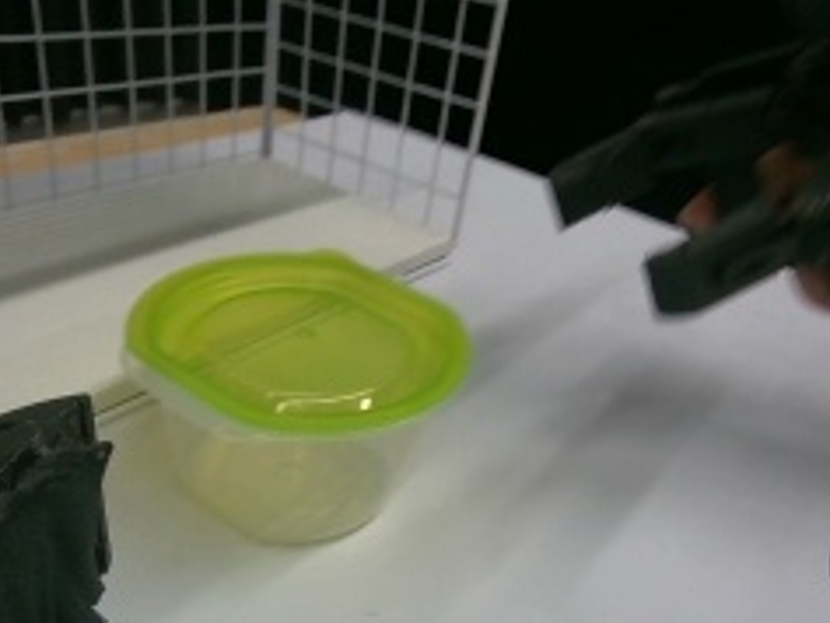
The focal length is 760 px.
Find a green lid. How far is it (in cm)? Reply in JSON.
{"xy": [292, 337], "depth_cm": 24.8}
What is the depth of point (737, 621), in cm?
25.2
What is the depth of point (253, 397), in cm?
21.3
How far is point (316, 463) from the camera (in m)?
0.227
